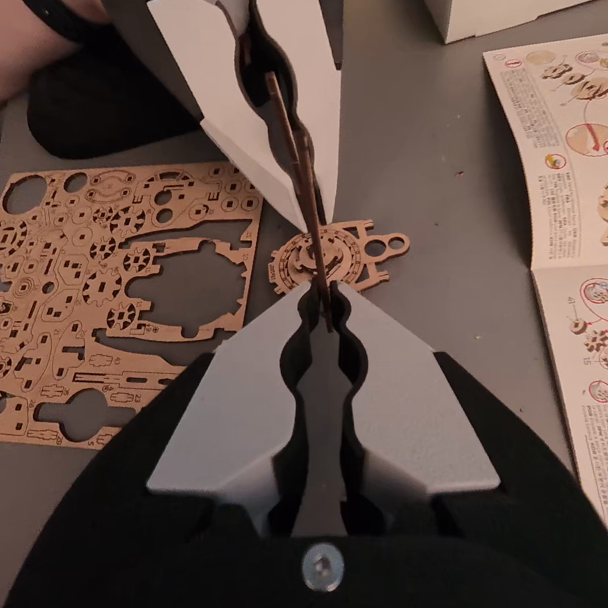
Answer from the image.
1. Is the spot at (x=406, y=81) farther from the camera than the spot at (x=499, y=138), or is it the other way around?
the spot at (x=406, y=81)
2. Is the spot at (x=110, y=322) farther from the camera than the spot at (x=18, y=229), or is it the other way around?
the spot at (x=18, y=229)
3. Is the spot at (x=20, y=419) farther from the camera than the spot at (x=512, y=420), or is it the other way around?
the spot at (x=20, y=419)
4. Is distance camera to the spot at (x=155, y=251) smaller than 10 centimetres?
no
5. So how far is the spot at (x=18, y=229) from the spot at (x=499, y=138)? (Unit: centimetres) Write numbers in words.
twenty-nine centimetres
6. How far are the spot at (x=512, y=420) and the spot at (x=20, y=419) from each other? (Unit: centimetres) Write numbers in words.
twenty-two centimetres
